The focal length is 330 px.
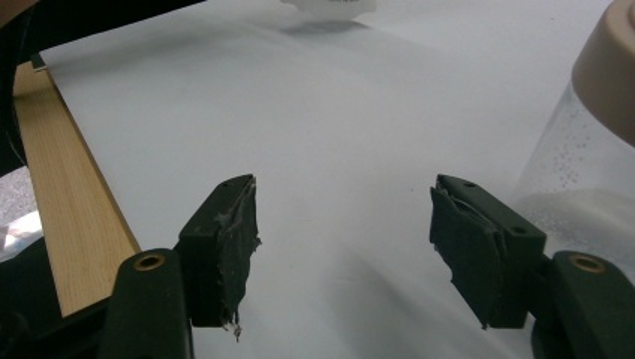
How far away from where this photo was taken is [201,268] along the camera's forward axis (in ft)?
0.229

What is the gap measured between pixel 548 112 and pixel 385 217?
0.438 ft

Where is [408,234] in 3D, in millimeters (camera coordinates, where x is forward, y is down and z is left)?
(150, 25, -42)

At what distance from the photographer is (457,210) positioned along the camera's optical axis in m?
0.083

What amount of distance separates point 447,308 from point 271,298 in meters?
0.069

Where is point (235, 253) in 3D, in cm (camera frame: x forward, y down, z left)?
(7.9, 1.8, 2.0)

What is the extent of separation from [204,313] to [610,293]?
3.06 inches

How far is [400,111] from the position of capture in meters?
0.216

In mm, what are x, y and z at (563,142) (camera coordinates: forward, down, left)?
(87, -10, -67)

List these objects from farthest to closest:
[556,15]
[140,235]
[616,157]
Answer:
1. [556,15]
2. [140,235]
3. [616,157]

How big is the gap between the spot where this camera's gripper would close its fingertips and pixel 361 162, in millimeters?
77

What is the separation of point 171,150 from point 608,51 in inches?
8.28

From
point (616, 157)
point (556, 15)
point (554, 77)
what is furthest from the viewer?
point (556, 15)

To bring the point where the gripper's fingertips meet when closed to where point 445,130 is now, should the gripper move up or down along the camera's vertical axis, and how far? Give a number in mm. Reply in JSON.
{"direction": "up", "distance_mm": 36}

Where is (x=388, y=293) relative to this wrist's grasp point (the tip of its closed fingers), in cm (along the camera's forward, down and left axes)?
(1.9, 4.0, -2.0)

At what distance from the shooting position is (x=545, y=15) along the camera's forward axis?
0.298 meters

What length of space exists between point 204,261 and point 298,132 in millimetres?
149

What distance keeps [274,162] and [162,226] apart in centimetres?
6.9

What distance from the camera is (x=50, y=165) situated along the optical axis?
224 millimetres

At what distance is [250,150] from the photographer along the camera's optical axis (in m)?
0.203

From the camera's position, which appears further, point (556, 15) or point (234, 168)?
point (556, 15)

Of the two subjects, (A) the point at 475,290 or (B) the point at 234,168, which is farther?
(B) the point at 234,168

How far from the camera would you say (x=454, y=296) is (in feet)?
0.419

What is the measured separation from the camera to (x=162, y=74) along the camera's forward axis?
0.286m

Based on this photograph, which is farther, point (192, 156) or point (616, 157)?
point (192, 156)

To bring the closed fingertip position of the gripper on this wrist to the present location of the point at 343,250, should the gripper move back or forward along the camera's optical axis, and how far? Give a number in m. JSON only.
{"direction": "forward", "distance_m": 0.035}

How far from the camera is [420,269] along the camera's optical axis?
137 millimetres
